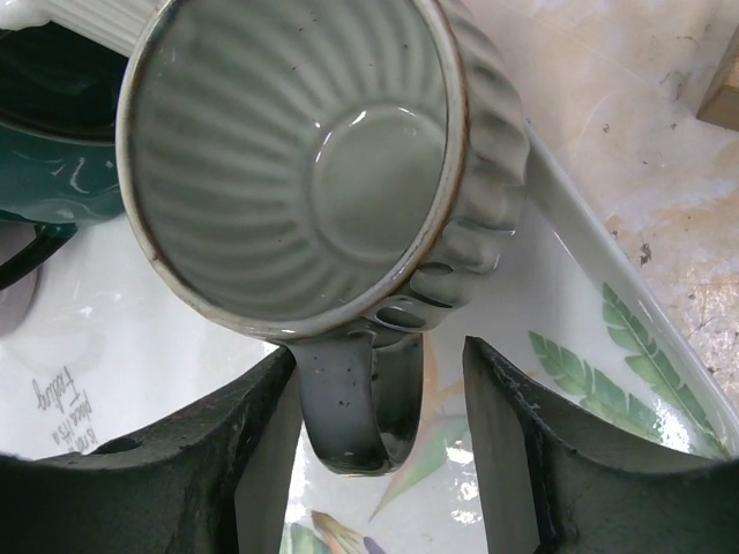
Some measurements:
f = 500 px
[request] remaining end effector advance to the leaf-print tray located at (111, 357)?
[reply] 0.04 m
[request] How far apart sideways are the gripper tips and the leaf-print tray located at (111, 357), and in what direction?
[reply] Left 0.12 m
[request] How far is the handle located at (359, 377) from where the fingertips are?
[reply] 0.04 m
